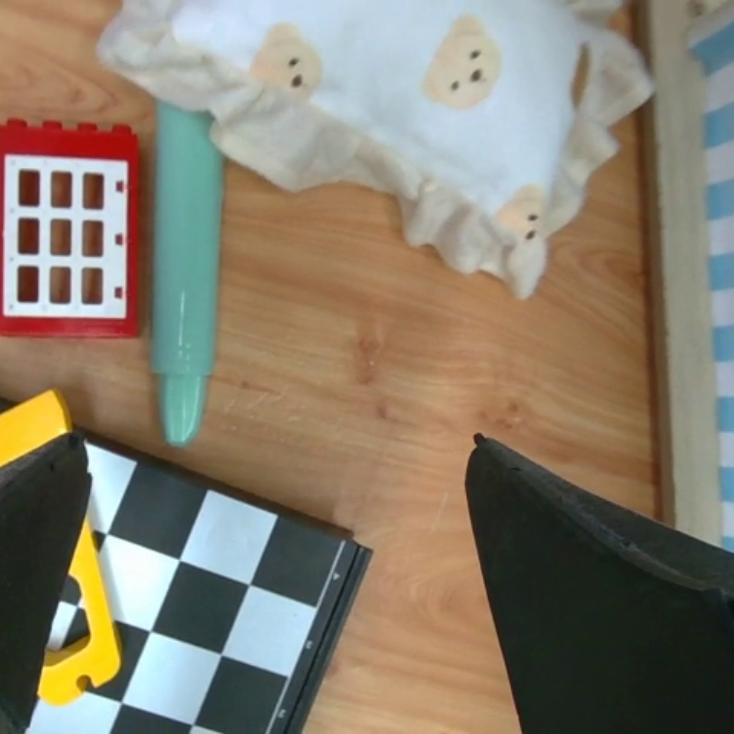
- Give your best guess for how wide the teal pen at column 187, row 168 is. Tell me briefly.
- The teal pen at column 187, row 168 measures 3.0 cm across.
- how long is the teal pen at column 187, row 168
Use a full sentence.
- The real-world length of the teal pen at column 187, row 168 comes to approximately 15.7 cm.
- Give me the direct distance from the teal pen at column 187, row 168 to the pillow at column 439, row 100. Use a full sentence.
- Measured in 3D, the distance from the teal pen at column 187, row 168 to the pillow at column 439, row 100 is 12.1 cm.
